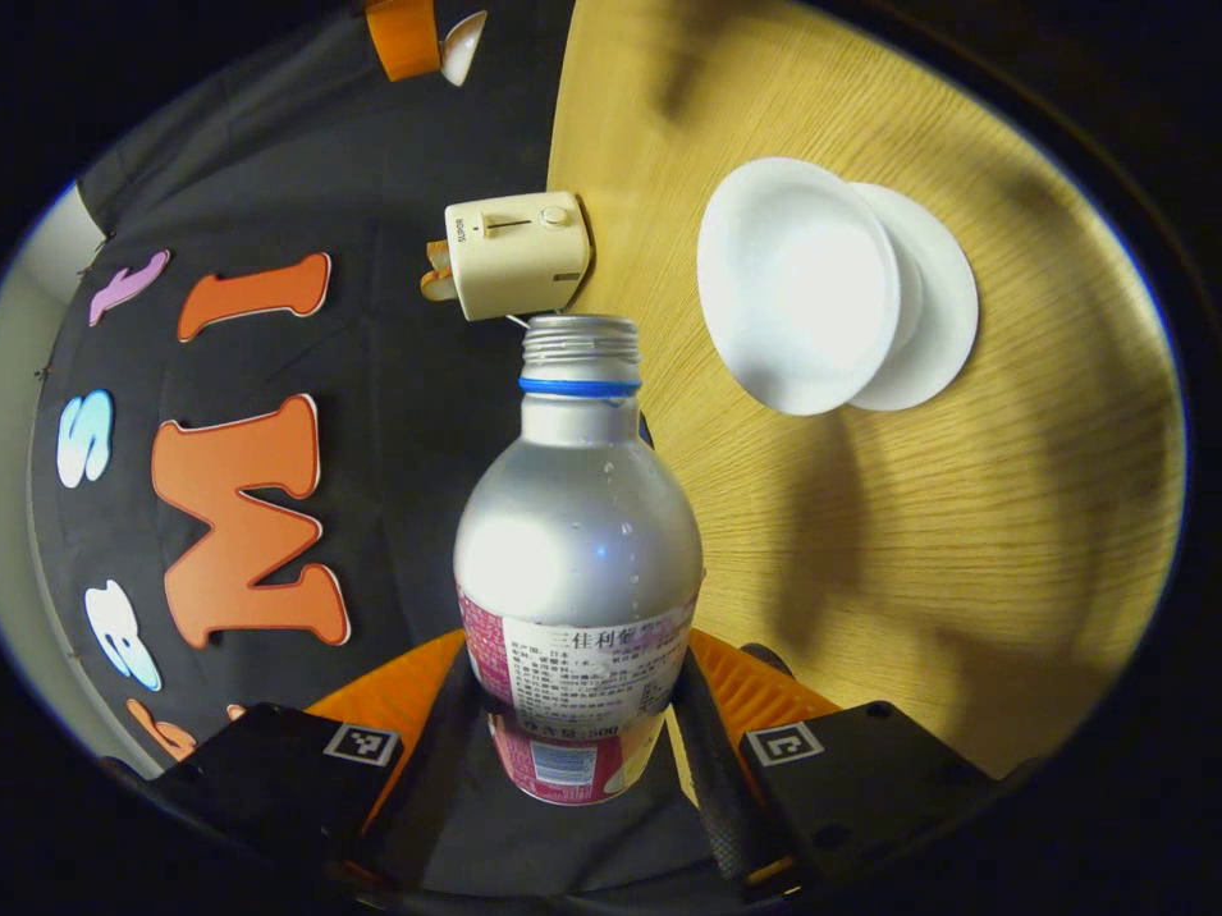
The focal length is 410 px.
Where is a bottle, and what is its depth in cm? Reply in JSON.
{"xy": [577, 536], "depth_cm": 7.7}
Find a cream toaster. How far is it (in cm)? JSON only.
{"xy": [517, 253], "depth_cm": 32.8}
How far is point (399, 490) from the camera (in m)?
0.55
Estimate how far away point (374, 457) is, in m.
0.54
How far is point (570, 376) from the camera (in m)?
0.08
